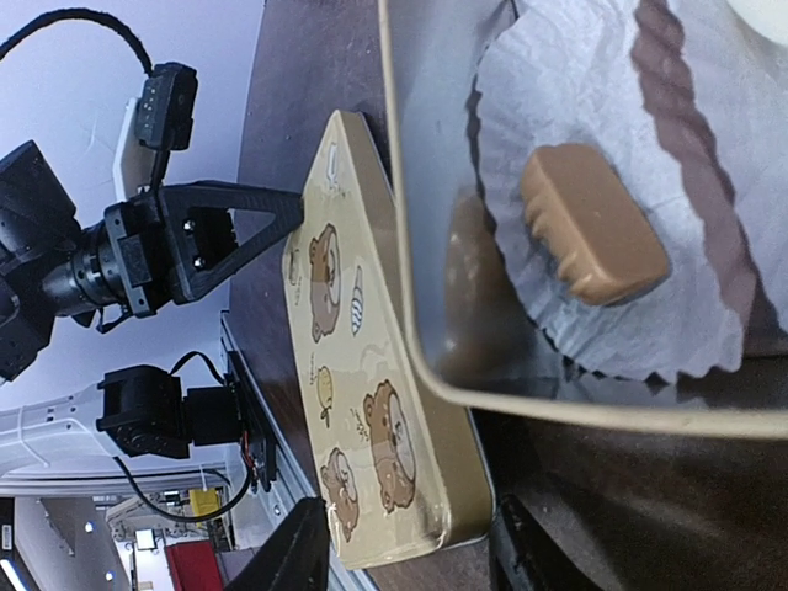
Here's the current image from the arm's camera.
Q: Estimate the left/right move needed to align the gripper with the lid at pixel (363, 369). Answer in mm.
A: Left 14 mm
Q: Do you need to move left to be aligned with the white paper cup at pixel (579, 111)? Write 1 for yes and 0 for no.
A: 0
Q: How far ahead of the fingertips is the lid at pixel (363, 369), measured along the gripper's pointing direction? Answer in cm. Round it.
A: ~6 cm
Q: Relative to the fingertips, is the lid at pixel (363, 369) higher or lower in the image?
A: Higher
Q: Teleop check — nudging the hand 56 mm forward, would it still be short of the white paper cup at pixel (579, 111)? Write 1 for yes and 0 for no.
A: 0
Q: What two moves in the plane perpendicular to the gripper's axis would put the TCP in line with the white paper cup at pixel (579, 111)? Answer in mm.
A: Right 37 mm, then up 91 mm
